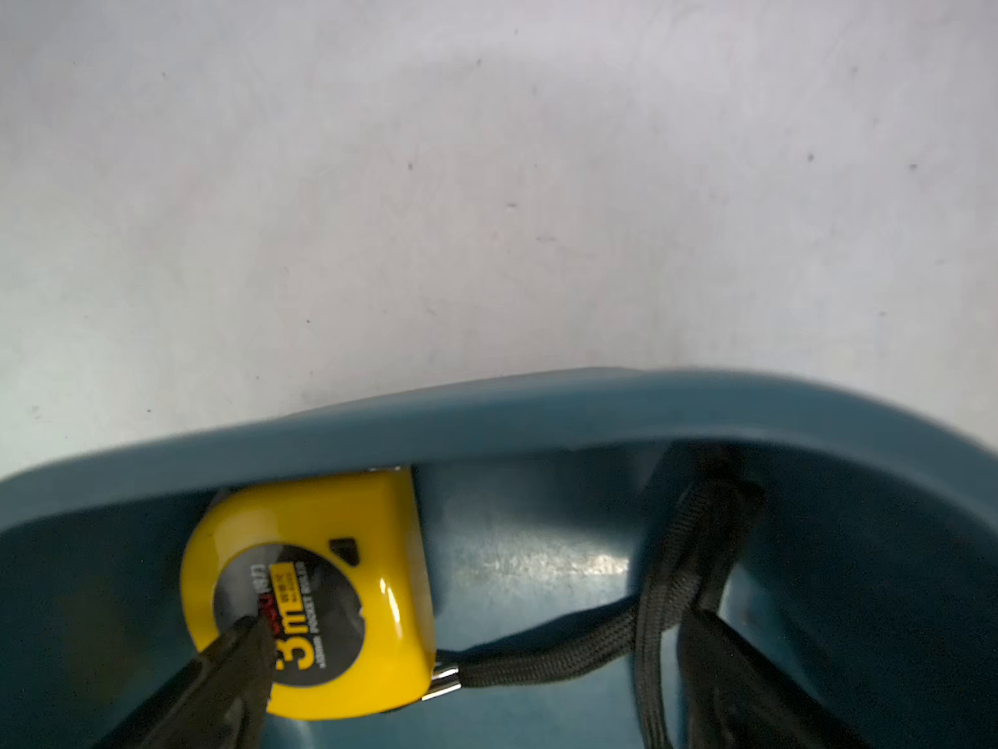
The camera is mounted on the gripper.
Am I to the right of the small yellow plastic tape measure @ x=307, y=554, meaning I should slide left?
yes
